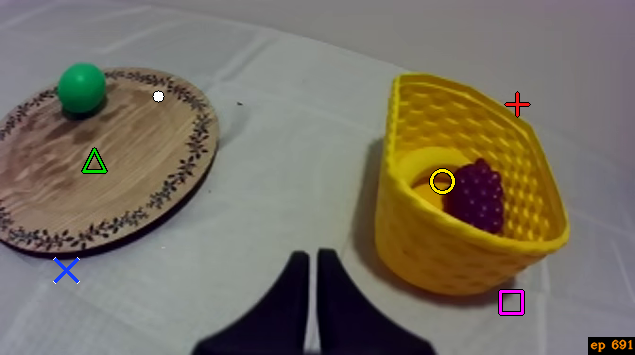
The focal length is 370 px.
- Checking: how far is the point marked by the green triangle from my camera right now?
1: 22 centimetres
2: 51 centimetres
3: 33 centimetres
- 3
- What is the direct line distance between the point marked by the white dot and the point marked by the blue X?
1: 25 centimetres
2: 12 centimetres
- 1
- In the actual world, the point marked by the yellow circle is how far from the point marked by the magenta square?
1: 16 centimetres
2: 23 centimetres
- 1
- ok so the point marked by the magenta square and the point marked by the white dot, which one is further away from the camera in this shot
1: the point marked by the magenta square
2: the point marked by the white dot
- 2
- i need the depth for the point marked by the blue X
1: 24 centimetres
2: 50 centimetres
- 1
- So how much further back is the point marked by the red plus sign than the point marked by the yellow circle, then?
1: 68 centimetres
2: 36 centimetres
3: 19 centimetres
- 3
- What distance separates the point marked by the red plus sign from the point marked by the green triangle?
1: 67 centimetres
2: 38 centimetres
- 1
